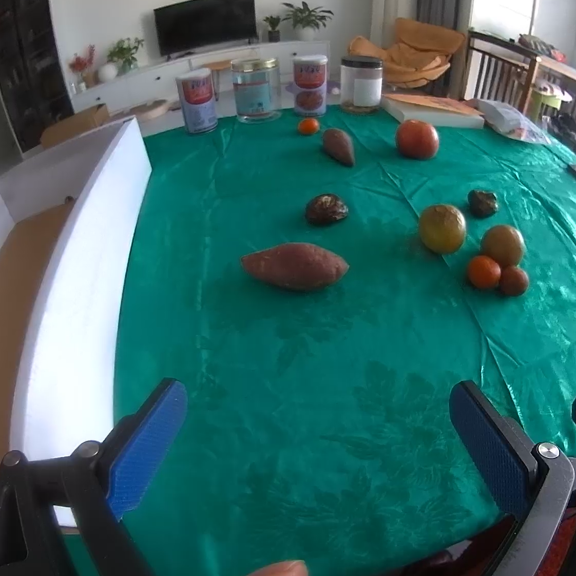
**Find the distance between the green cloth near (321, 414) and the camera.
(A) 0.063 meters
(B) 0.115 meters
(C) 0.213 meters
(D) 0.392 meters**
C

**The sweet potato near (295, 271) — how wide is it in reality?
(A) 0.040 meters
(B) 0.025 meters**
A

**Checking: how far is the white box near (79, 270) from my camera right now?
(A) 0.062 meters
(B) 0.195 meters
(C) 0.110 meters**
B

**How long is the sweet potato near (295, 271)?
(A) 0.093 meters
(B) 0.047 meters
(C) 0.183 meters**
A

